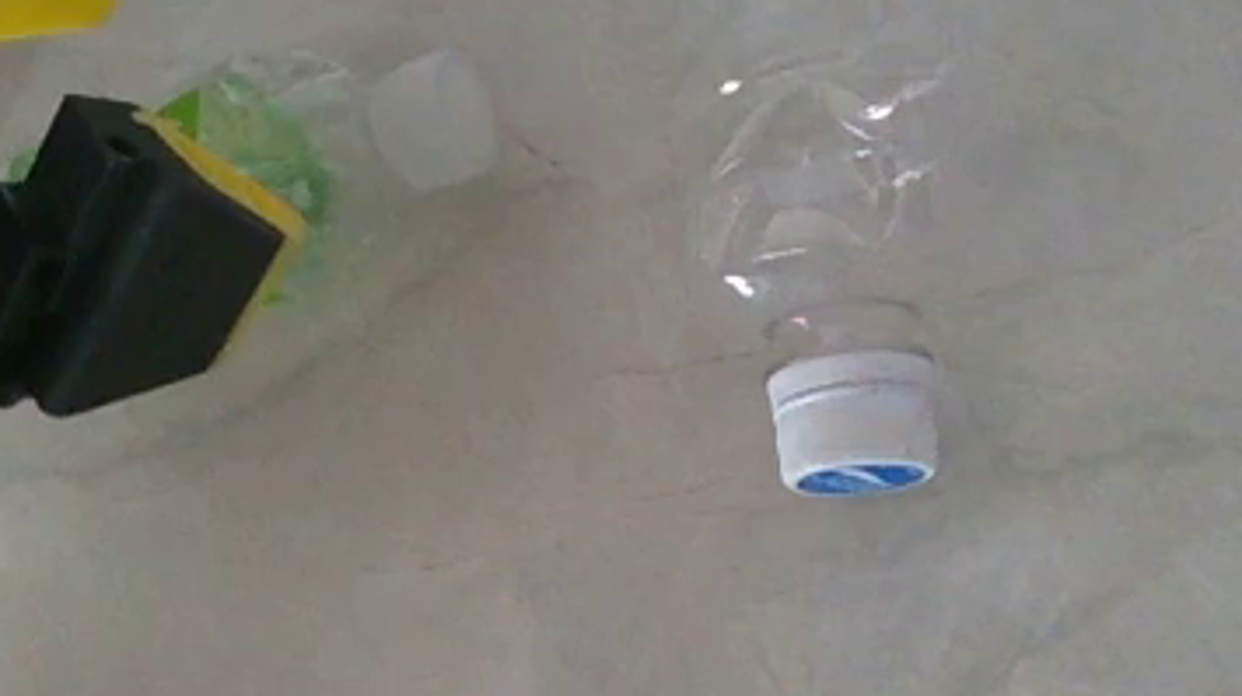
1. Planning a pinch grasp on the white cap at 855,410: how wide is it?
My estimate is 3 cm.
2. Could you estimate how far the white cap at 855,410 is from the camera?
About 26 cm.
